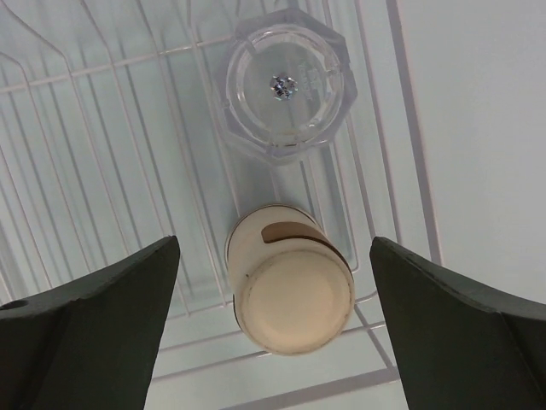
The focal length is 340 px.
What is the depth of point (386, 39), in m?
0.26
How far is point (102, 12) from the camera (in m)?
0.24
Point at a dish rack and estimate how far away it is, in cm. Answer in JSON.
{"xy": [118, 161], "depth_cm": 25.8}
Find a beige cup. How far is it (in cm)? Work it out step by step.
Pixel: (291, 281)
Edge pixels: (232, 289), (349, 268)
Apparent size = √((349 - 232)² + (289 - 268)²) = 119 px
Actual size ≈ 6.3 cm
Distance from the camera = focal length · actual size / apparent size = 340 · 6.3 / 119 = 18.0 cm
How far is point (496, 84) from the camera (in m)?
0.26
